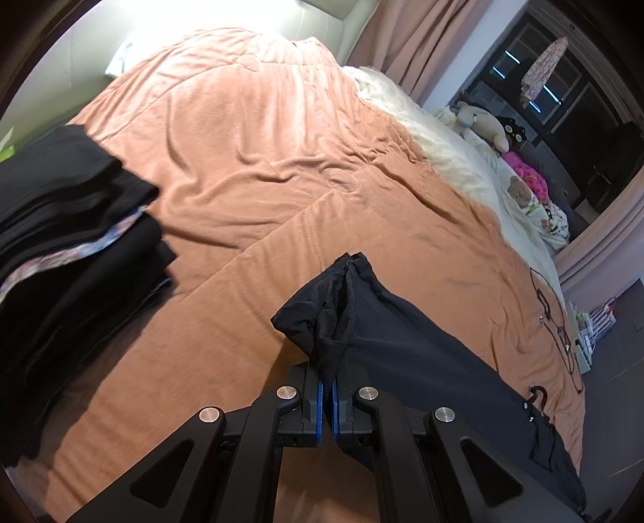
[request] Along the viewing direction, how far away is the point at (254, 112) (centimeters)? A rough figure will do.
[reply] The depth is 34cm.
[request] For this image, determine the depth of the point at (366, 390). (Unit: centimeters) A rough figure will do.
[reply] Roughly 8cm from the viewpoint.
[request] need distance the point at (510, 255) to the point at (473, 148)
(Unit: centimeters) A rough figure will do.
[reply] Just about 66cm.
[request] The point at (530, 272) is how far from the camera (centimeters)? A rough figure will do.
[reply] The camera is 62cm from the point at (530, 272).
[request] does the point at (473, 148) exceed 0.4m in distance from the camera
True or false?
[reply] True.
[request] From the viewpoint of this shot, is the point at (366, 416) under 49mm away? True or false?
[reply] False.
